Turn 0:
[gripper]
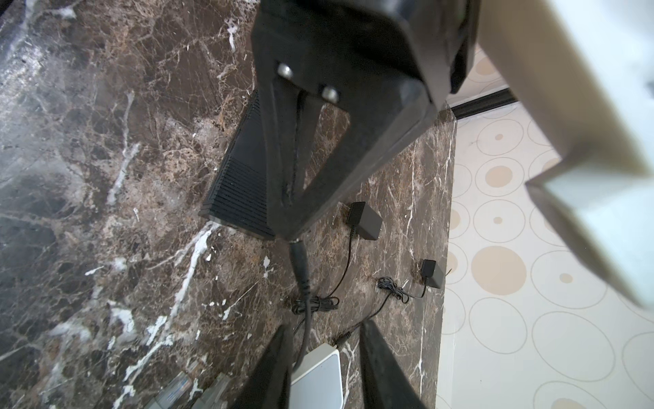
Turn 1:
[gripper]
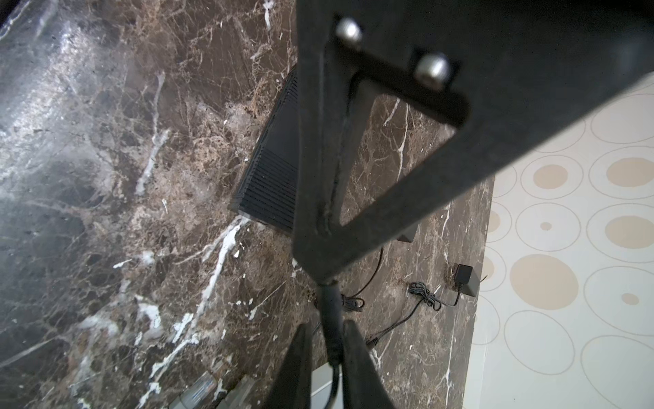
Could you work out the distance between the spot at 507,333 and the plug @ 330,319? About 60 cm.
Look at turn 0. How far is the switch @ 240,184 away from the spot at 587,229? About 20 cm.
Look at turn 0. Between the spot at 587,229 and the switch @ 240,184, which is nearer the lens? The spot at 587,229.
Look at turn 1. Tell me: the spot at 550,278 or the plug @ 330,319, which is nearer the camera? The plug @ 330,319.
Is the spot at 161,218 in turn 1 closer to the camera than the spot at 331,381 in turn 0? Yep.
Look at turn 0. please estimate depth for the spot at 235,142 About 20 cm.
